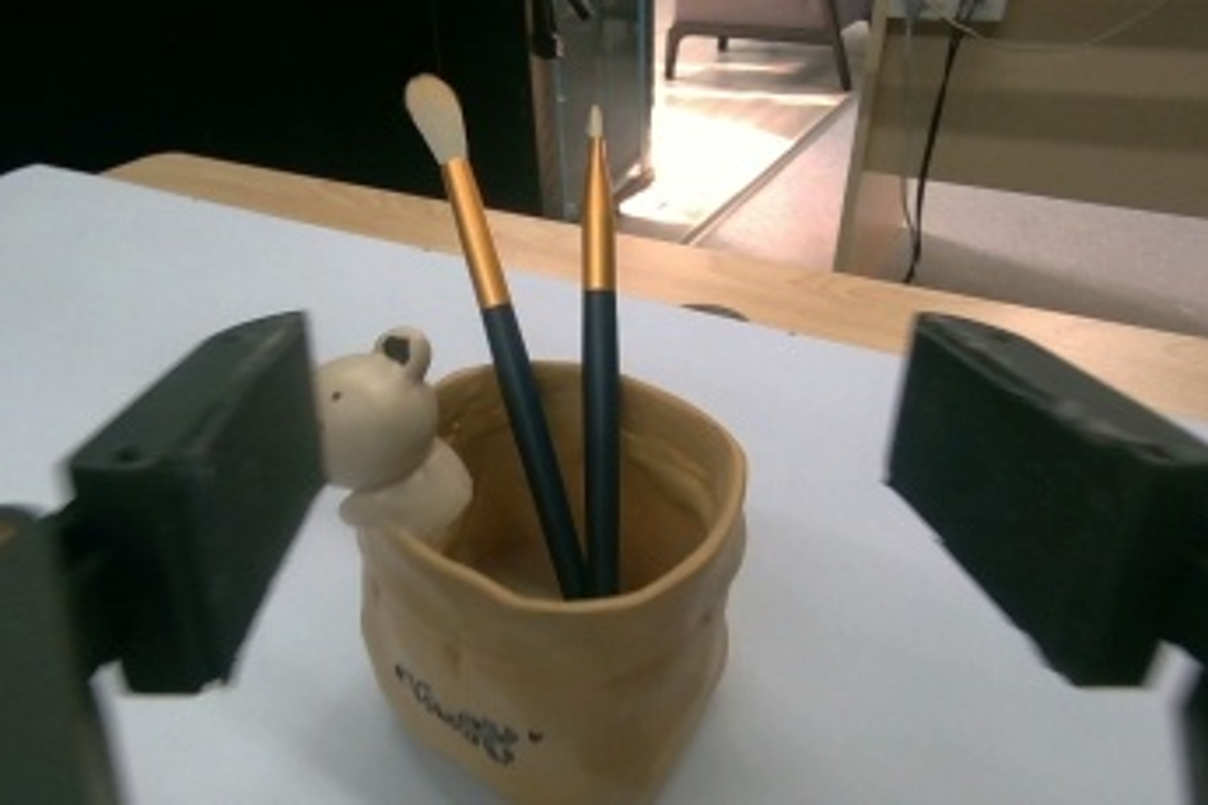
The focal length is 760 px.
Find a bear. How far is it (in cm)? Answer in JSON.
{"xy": [400, 470], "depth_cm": 13.6}
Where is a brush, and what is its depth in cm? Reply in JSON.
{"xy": [435, 113], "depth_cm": 17.4}
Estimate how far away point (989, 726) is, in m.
0.179
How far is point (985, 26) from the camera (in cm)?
118.8
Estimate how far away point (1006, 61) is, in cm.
120.3
